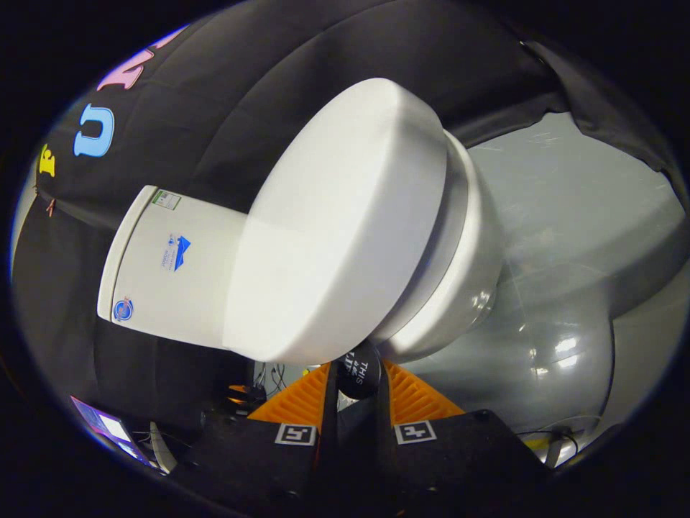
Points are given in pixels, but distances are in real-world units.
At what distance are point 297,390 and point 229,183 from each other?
32.56 inches

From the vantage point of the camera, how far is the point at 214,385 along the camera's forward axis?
3.290 feet

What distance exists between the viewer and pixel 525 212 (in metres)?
0.299

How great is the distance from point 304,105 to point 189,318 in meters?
0.599

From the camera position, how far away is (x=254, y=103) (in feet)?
1.426

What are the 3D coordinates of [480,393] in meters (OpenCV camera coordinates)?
(0.200, 0.228, 0.252)

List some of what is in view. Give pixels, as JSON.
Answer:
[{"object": "broad white lid", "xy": [336, 224]}, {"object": "small black knob", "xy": [359, 374]}, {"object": "lit screen", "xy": [106, 428]}]

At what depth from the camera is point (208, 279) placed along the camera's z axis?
0.418 m

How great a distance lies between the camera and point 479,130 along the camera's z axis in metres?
0.421

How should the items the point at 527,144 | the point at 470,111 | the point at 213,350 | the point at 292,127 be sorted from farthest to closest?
the point at 213,350 → the point at 292,127 → the point at 470,111 → the point at 527,144

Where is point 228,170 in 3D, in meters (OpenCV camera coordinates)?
(-0.388, -0.336, 0.662)

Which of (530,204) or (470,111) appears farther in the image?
(470,111)

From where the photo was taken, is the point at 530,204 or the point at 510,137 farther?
the point at 510,137

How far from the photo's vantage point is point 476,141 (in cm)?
43.5

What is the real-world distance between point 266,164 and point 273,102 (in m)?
0.243

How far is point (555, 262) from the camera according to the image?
0.772 ft

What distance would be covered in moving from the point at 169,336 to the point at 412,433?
17.86 inches

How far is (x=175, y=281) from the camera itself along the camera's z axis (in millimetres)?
374
